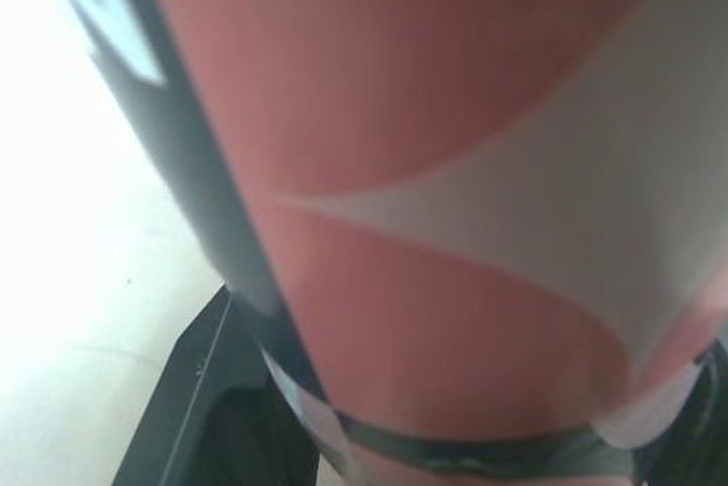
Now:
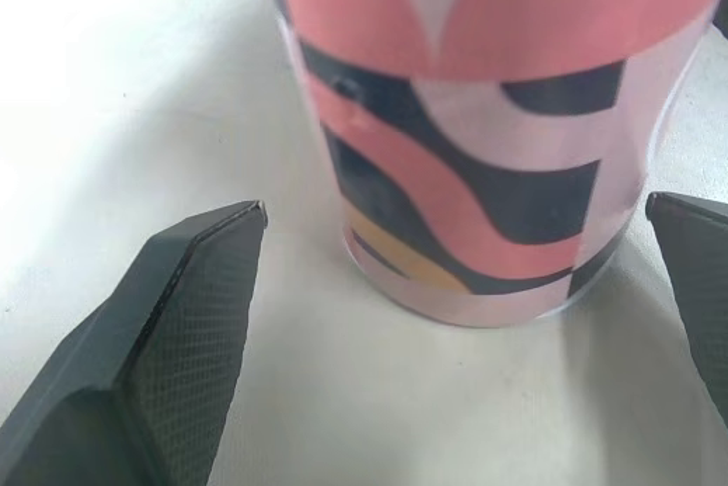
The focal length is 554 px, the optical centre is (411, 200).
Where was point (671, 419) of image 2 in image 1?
out of view
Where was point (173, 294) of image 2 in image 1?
on the gripper
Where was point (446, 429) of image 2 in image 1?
out of view
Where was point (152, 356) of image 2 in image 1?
on the gripper
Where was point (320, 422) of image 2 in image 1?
out of view
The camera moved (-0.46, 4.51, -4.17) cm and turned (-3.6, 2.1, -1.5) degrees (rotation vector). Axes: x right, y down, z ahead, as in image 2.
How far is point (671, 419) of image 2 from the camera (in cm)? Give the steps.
Match in image 1: out of view, so can't triangulate
Depth: about 8.8 cm
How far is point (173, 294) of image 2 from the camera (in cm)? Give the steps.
Match in image 1: it moves with the camera, so can't triangulate
Depth: about 6.5 cm
